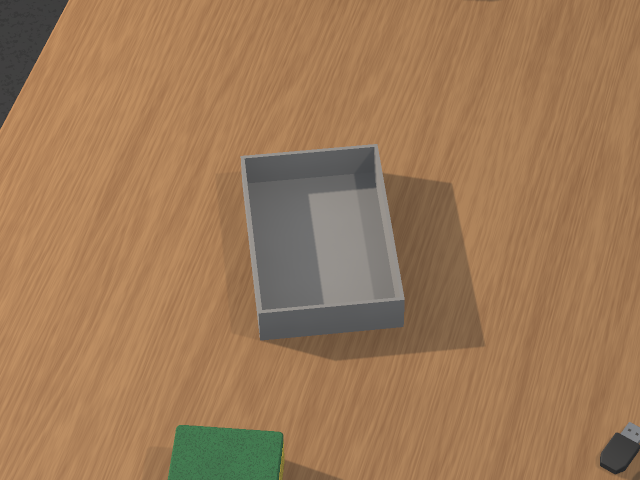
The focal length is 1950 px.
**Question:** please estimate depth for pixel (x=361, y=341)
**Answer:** 126 centimeters

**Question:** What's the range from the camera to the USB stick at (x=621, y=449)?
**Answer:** 120 centimeters

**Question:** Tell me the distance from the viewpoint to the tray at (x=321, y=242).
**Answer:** 131 centimeters

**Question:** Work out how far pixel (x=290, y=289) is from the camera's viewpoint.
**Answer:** 128 centimeters

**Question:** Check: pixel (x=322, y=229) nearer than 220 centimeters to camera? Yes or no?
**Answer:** yes

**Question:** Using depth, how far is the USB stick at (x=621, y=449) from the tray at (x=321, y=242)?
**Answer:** 25 centimeters

